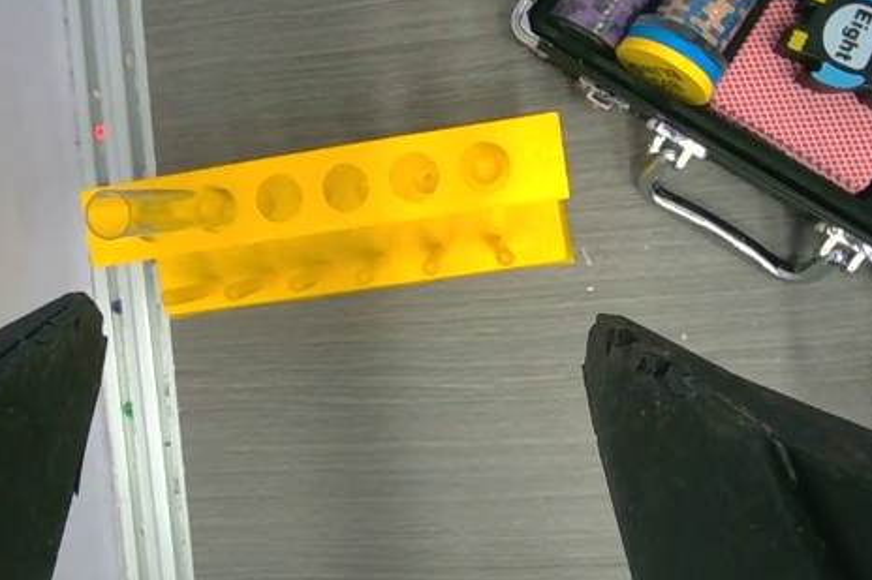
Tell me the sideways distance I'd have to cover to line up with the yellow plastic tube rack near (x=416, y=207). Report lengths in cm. 3.0 cm right.
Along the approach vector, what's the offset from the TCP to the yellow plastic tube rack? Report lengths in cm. 16.1 cm.
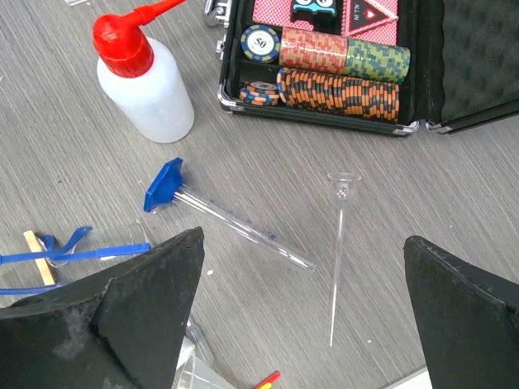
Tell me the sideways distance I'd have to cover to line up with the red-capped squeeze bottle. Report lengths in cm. 12.1 cm left.
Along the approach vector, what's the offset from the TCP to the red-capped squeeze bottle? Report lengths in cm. 15.0 cm.
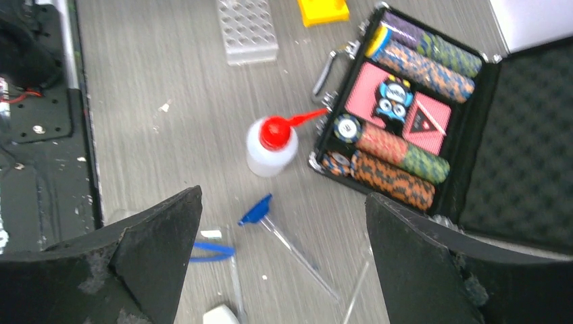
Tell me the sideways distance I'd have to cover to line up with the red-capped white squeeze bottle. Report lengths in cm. 1.4 cm left.
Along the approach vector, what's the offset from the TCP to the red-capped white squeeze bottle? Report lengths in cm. 12.2 cm.
